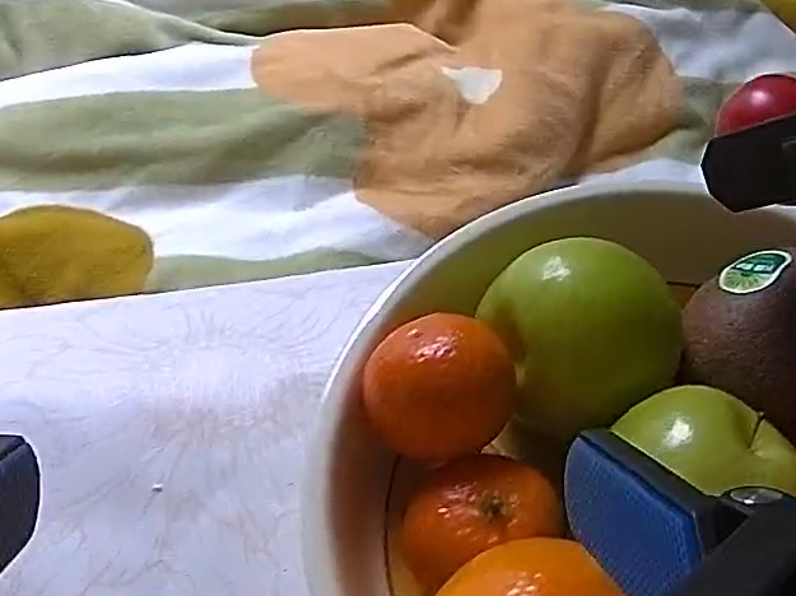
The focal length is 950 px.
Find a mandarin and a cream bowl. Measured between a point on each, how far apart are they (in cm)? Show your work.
Mandarin: at (438, 387), depth ≈ 21.8 cm
Cream bowl: at (355, 368), depth ≈ 23.7 cm
Offset in the image plane ≈ 1.8 cm
Depth offset = 23.7 − 21.8 = 1.9 cm
Total distance = √(offset in the image plane² + depth offset²) = √(1.8² + 1.9²) = 2.6 cm
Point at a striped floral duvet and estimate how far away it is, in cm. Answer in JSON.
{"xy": [88, 12], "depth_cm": 68.9}
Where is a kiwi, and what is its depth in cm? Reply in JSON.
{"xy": [782, 324], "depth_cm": 22.6}
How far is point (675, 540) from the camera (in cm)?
10.5
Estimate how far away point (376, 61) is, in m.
0.627
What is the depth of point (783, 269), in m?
0.234
